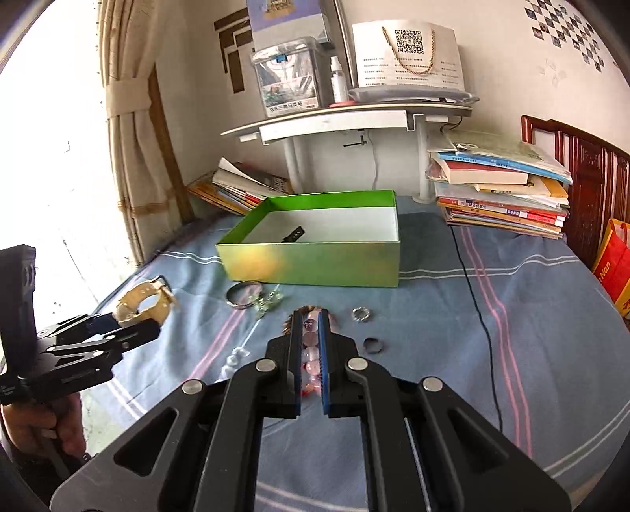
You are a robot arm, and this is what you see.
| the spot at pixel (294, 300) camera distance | 335 mm |
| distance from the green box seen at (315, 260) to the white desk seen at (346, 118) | 221 mm |
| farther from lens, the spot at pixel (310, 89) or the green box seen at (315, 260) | the spot at pixel (310, 89) |
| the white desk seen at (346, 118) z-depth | 325 mm |
